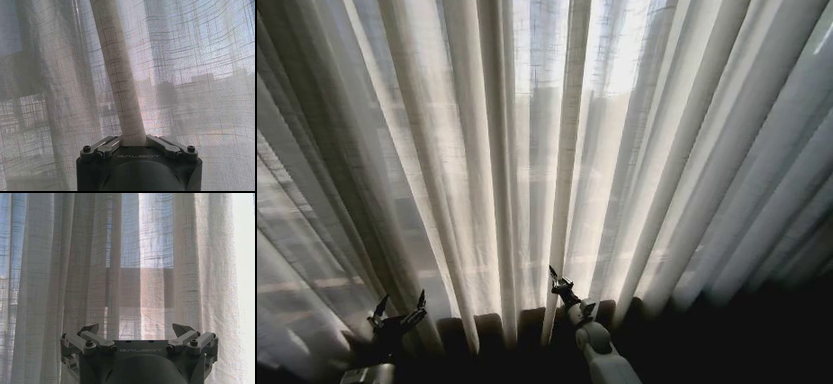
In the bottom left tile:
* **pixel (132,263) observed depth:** 0.46 m
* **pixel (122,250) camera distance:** 0.46 m
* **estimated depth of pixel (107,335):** 0.43 m
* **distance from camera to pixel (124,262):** 0.46 m
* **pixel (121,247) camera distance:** 0.46 m
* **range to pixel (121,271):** 0.46 m
